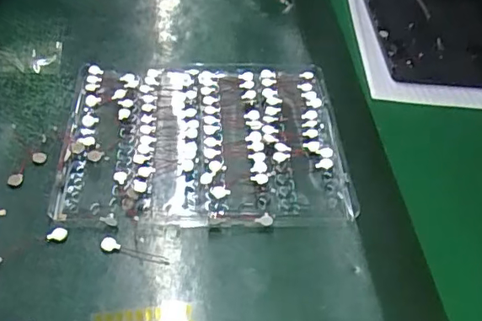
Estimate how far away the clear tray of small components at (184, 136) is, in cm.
43.0
